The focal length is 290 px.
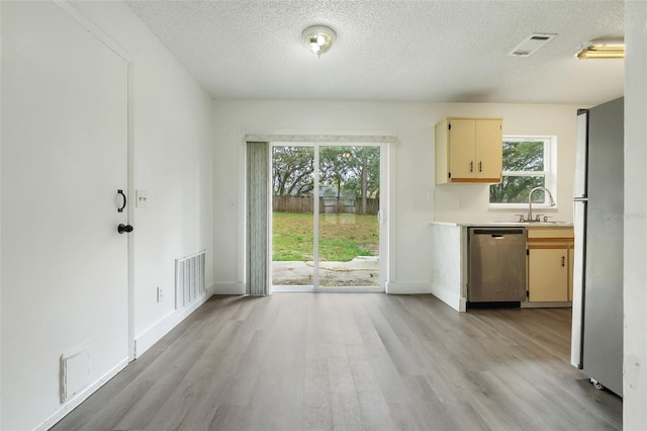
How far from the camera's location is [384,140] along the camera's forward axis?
147 inches

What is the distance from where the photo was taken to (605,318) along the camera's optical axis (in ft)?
5.50

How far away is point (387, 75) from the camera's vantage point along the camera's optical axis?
3.05 metres

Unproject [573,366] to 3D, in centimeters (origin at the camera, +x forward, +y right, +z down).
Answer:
(194, 167, 101)

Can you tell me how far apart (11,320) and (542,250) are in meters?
4.21

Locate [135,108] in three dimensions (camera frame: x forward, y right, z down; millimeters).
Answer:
(2078, -1338, -761)

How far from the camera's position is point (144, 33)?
2207 mm

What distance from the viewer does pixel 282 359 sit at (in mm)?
2027

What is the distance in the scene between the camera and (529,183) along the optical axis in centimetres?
389

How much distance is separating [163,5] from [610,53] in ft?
12.0

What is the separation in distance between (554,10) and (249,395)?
10.6 feet

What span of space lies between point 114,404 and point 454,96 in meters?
4.23

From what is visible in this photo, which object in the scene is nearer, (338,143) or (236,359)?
(236,359)

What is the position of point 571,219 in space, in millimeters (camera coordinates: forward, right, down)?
(3789, 3228, 46)

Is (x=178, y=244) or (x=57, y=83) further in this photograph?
(x=178, y=244)

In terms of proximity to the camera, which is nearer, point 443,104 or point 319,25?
point 319,25

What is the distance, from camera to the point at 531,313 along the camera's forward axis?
121 inches

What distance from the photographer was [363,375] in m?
1.82

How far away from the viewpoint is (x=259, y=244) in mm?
3697

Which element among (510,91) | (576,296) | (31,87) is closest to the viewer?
(31,87)

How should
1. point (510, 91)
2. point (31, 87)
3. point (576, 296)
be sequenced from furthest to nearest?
point (510, 91)
point (576, 296)
point (31, 87)

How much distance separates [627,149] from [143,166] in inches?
103

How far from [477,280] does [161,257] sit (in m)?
3.12
